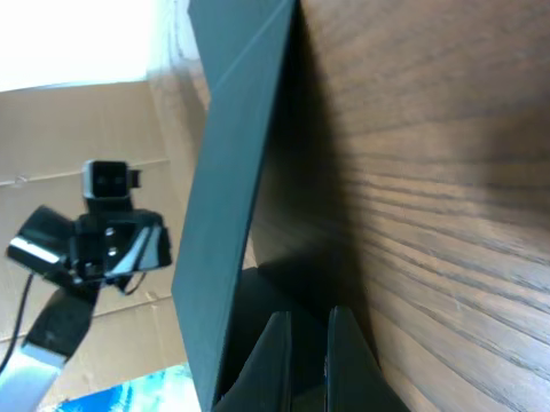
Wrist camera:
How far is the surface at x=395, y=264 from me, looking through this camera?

13.9 cm

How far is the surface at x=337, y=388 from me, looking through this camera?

6.4 cm

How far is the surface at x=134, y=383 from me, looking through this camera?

110.5 cm

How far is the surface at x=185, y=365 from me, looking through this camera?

114.2 cm

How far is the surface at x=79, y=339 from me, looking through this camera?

44.6 cm

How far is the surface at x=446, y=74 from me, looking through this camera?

9.3 cm

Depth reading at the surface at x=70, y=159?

95.5 cm

